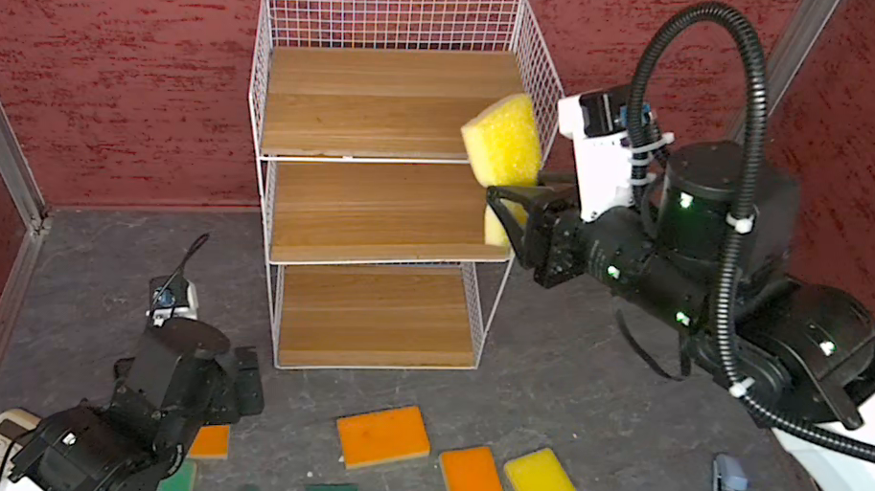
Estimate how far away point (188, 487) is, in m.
0.910
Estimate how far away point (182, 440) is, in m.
0.554
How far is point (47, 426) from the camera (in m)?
0.503
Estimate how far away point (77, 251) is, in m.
1.194
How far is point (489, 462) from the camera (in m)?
0.931
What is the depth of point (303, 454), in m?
0.953
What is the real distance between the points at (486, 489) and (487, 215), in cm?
45.7
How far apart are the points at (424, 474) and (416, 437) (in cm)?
4.9
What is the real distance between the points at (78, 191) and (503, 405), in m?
0.827
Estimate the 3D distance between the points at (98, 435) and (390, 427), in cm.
52.3
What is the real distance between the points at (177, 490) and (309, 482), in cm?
17.2
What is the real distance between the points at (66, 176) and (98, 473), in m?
0.872
